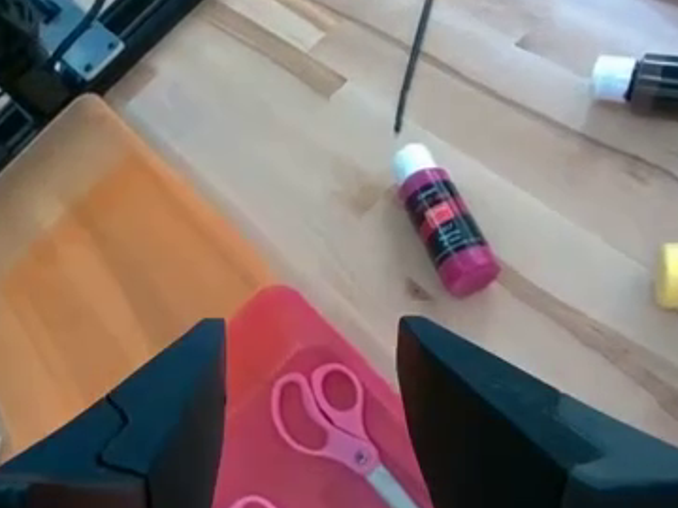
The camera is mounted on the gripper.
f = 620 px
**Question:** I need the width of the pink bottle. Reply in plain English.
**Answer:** The pink bottle measures 3.1 centimeters across.

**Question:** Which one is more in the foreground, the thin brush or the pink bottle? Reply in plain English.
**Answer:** Checking the thin brush against the pink bottle, the one with less depth is the pink bottle.

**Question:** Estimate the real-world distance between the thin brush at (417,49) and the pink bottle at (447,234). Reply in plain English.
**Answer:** The distance from the thin brush to the pink bottle is 18.1 centimeters.

